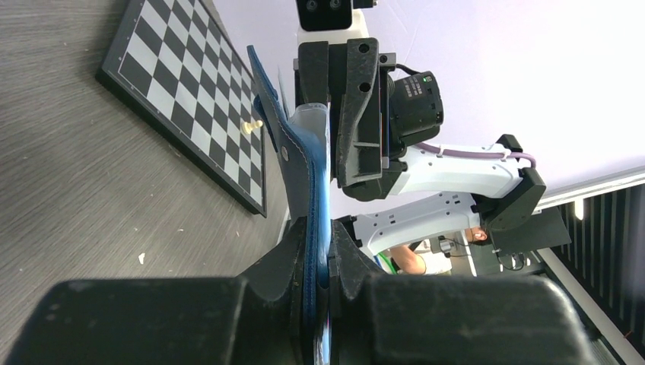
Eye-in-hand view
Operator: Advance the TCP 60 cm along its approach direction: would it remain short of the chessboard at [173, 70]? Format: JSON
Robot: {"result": false}
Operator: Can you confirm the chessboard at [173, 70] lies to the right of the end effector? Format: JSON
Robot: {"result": false}
